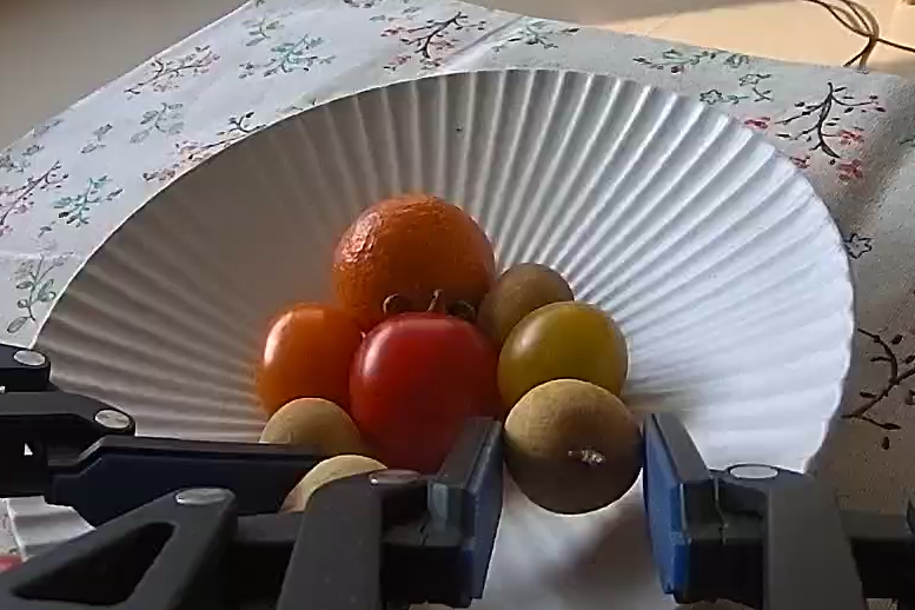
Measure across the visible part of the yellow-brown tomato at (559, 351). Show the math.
Real size ≈ 2.2 cm
Edge pixels: (499, 358), (626, 345)
Size in pixels = sqrt((626 - 499)^2 + (358 - 345)^2) = 128 px
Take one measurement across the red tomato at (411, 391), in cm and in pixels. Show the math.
Real size ≈ 2.8 cm
Edge pixels: (362, 437), (479, 328)
Size in pixels = sqrt((479 - 362)^2 + (437 - 328)^2) = 160 px
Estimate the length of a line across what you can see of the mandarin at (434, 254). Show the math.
Real size ≈ 3.2 cm
Edge pixels: (332, 270), (492, 246)
Size in pixels = sqrt((492 - 332)^2 + (270 - 246)^2) = 162 px
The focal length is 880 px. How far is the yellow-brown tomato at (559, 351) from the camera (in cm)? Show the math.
Distance = focal length * real size / size in pixels = 880 * 2.2 / 128 = 15.1 cm
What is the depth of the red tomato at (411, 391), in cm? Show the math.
Distance = focal length * real size / size in pixels = 880 * 2.8 / 160 = 15.4 cm
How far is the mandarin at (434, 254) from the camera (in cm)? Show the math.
Distance = focal length * real size / size in pixels = 880 * 3.2 / 162 = 17.4 cm
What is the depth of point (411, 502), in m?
0.092
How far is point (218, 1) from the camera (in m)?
1.160
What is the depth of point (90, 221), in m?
0.253
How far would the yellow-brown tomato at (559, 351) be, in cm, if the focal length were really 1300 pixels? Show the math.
Distance = focal length * real size / size in pixels = 1300 * 2.2 / 128 = 22.3 cm
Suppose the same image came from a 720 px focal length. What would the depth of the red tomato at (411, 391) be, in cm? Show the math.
Distance = focal length * real size / size in pixels = 720 * 2.8 / 160 = 12.6 cm
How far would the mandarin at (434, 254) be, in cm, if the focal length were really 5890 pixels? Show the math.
Distance = focal length * real size / size in pixels = 5890 * 3.2 / 162 = 116.3 cm
